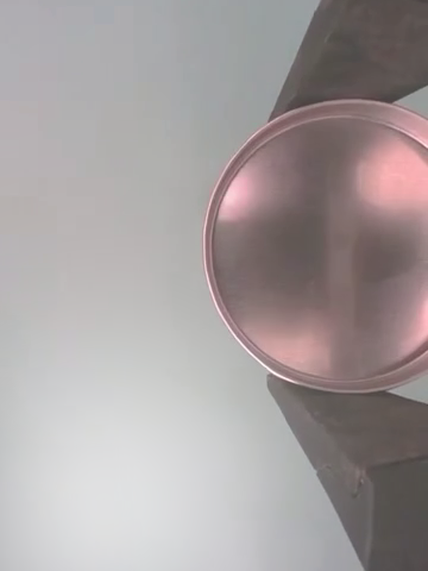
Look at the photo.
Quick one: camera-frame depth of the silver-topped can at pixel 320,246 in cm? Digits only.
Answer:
9.2
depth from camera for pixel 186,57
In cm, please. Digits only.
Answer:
20.1
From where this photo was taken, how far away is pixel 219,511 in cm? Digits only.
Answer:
18.4
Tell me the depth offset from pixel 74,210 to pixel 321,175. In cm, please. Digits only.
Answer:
-10.4
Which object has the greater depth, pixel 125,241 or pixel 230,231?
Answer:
pixel 125,241
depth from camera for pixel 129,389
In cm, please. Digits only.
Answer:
18.8
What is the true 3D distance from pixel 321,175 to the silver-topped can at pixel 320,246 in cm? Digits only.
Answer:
1.7
